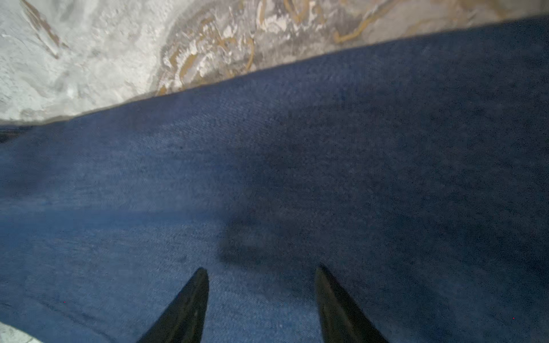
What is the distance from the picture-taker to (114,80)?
0.121 meters

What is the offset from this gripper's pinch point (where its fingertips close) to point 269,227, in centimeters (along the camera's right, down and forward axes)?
(0.3, -2.2, 0.6)

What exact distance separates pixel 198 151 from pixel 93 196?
87 mm

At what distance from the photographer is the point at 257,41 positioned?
3.73 inches

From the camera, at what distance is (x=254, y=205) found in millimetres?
103

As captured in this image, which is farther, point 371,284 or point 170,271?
point 170,271

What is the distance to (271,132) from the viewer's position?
0.317 ft

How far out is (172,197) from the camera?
0.379 ft

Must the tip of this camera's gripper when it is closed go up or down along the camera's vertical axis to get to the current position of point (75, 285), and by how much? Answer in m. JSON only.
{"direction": "down", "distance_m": 0.037}

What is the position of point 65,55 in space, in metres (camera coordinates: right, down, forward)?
(-0.133, -0.071, 0.128)

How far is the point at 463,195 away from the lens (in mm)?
78

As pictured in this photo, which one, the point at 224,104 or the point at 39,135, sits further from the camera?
the point at 39,135

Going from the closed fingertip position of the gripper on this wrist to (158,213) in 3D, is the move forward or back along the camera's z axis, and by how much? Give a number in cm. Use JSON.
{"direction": "forward", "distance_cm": 2.5}

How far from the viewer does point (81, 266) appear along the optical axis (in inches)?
5.87

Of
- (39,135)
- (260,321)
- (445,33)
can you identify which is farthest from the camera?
(39,135)

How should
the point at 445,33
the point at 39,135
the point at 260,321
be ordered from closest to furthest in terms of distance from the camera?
the point at 445,33
the point at 260,321
the point at 39,135

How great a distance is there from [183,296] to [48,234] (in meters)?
0.163

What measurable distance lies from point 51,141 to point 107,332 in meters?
0.142

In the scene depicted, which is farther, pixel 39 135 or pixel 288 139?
pixel 39 135

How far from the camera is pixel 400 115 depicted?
0.266 ft

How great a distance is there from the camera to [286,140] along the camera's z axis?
0.312 ft

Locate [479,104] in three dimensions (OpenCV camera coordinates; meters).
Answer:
(0.084, -0.023, 0.074)

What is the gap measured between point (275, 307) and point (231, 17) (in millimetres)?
143

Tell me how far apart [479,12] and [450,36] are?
0.011 metres

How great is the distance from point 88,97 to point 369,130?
0.562ft

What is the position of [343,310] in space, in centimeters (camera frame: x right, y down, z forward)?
(2.8, 4.6, 6.6)

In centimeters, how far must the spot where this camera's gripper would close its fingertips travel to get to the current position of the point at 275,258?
1.1
